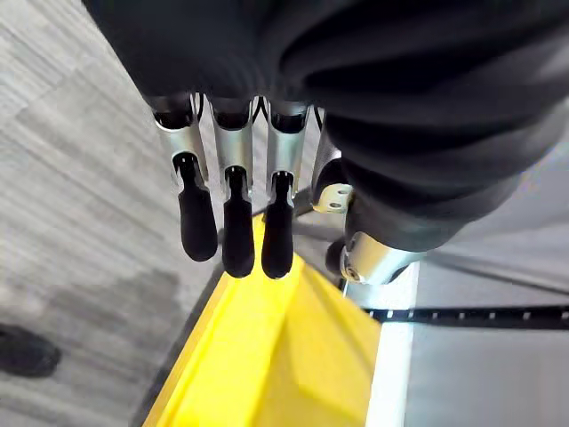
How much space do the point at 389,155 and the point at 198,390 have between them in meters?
0.446

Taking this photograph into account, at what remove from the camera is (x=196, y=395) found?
0.391 m

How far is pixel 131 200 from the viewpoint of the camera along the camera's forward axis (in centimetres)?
60.1

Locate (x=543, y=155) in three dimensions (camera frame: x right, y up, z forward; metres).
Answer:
(0.067, 0.018, 0.071)

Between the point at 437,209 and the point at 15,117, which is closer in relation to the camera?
the point at 437,209

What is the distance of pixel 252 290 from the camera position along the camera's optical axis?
497mm

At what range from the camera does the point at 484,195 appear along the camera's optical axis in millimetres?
85

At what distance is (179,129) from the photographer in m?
0.109

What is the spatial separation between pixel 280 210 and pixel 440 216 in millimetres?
66

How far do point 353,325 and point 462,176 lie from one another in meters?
0.668

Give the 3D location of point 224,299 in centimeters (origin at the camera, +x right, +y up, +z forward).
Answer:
(-11.3, -13.0, 45.8)

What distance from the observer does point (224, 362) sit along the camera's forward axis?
1.414 ft

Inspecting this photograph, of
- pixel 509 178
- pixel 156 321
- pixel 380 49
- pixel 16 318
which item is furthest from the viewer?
pixel 156 321

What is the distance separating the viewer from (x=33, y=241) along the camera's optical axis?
0.472 m

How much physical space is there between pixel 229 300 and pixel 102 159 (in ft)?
1.385

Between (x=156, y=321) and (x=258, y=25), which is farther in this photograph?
(x=156, y=321)

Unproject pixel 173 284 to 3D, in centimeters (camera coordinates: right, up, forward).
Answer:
(-26.6, -13.9, 61.4)

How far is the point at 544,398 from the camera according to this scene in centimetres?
55.1

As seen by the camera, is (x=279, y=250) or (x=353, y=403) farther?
(x=353, y=403)

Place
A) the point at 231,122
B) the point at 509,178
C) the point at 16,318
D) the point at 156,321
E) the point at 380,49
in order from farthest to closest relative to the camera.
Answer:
the point at 156,321 → the point at 16,318 → the point at 231,122 → the point at 509,178 → the point at 380,49

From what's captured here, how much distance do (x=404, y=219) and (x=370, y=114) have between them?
4.4 centimetres

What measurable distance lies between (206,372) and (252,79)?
1.450 feet

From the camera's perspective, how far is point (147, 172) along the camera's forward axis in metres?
0.643
